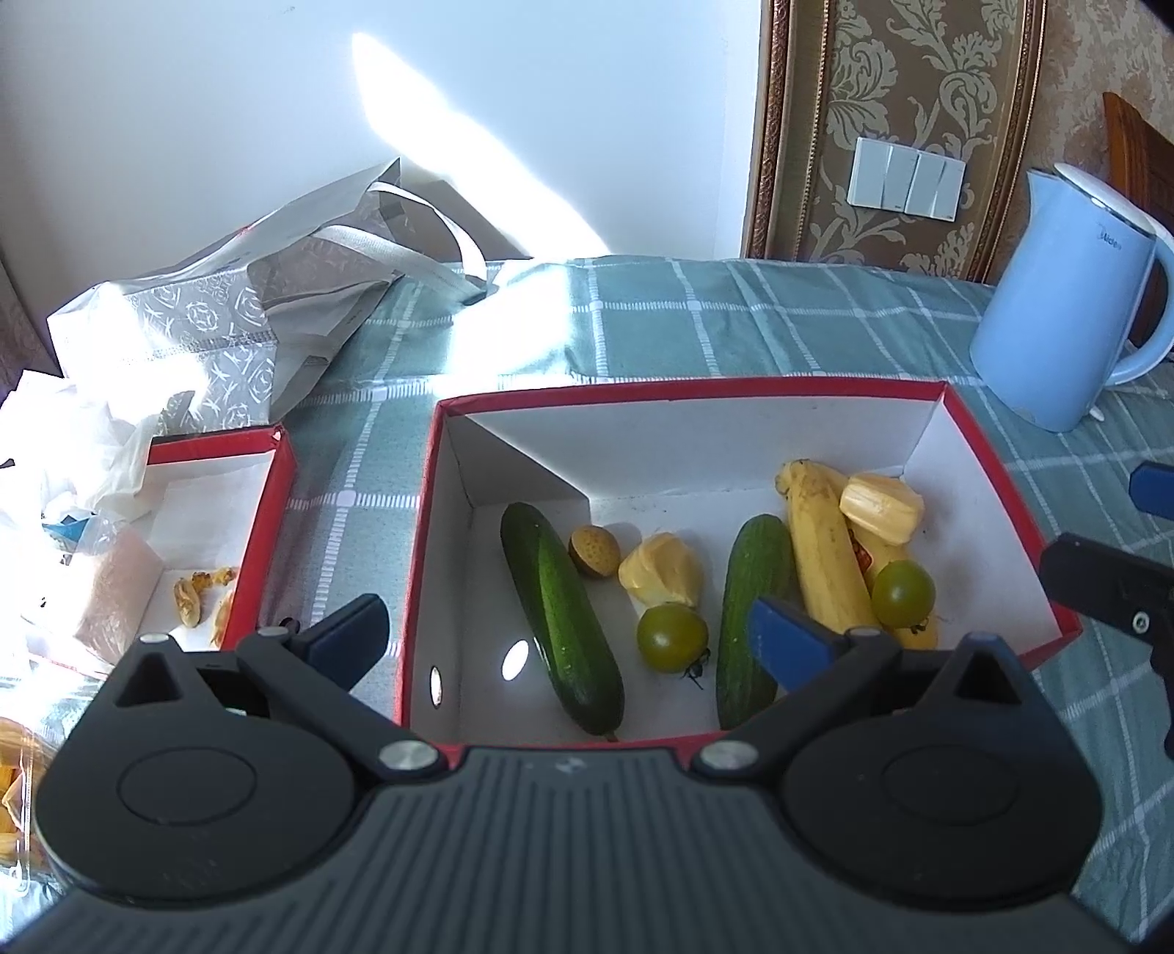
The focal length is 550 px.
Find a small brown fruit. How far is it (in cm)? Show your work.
Location: (593, 551)
Edges: (595, 525), (595, 578)
Apparent size = 578 - 525 = 53 px
True size: about 2.9 cm
Distance from the camera = focal length * true size / apparent size = 550 * 2.9 / 53 = 30.1 cm
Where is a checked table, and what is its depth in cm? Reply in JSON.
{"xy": [771, 323], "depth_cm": 46.4}
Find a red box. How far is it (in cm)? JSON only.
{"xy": [690, 393], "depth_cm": 28.5}
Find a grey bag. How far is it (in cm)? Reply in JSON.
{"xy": [242, 323], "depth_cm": 34.3}
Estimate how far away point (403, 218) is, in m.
0.570
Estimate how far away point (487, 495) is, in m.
0.334
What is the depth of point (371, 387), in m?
0.420
